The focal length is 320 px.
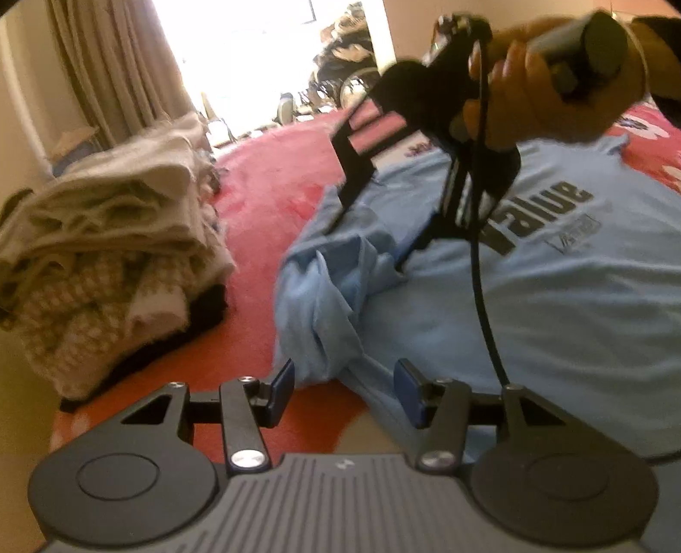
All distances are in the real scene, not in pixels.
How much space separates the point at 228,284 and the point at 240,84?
2.877 meters

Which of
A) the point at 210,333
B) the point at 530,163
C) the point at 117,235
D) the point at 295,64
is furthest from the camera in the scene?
the point at 295,64

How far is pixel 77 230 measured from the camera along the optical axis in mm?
159

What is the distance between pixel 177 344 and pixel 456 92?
0.933 ft

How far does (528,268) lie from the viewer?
0.217 meters

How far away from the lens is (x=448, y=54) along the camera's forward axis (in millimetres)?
166

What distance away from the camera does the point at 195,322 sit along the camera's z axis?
0.240m

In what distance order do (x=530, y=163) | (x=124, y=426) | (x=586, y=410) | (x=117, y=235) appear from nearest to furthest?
1. (x=124, y=426)
2. (x=586, y=410)
3. (x=117, y=235)
4. (x=530, y=163)

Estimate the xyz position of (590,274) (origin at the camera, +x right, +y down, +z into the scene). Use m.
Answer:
(0.192, -0.004, 0.193)

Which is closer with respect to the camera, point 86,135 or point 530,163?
point 530,163

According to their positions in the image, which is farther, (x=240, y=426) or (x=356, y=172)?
(x=356, y=172)

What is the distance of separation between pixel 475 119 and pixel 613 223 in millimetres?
193

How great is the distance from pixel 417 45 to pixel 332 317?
74.48 inches

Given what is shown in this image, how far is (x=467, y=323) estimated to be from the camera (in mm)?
198

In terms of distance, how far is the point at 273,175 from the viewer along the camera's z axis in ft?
1.626

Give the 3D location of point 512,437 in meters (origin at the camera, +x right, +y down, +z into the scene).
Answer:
(0.040, 0.037, 0.060)

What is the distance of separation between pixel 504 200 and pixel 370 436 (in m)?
0.261

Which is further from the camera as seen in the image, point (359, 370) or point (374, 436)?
point (359, 370)

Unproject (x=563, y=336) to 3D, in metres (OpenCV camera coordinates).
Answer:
(0.143, 0.037, 0.168)

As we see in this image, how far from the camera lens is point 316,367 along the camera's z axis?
171 millimetres

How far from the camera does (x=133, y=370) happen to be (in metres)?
0.230

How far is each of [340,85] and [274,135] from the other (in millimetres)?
1545

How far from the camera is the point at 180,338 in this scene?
239 millimetres
